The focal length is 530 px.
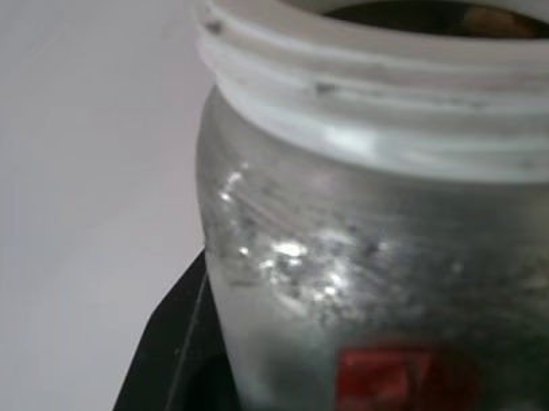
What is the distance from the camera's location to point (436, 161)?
71 mm

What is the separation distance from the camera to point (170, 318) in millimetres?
70

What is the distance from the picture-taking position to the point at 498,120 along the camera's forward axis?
0.08m

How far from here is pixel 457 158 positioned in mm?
71

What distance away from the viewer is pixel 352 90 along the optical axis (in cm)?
7.5

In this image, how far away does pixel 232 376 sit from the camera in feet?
0.20

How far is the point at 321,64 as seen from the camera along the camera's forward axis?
0.08 m

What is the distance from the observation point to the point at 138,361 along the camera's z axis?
6.5cm

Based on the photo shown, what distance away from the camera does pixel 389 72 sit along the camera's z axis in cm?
7.5
